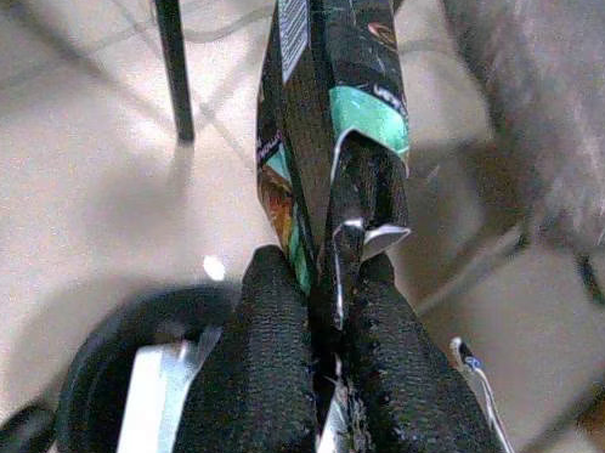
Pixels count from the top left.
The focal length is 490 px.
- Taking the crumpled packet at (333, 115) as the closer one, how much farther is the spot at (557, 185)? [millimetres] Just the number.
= 276
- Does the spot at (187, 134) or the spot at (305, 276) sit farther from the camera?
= spot at (187, 134)
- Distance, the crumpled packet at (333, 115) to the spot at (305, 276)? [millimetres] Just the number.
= 27
